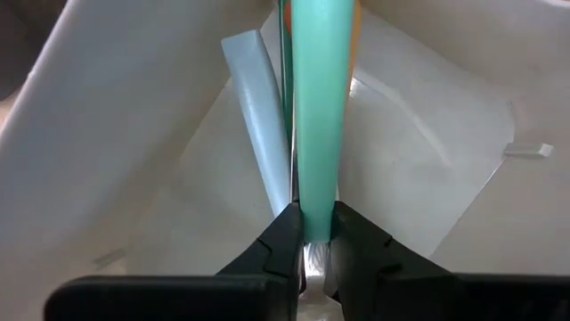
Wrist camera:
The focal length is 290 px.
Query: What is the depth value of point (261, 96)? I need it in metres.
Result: That's 0.111 metres.
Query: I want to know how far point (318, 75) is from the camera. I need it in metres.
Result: It's 0.072 metres away.
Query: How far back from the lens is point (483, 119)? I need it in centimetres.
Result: 12.7 centimetres, roughly.
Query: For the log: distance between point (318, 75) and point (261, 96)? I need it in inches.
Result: ~1.7 inches
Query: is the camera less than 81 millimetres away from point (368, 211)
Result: No.
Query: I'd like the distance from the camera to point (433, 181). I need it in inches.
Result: Looks like 5.1 inches.
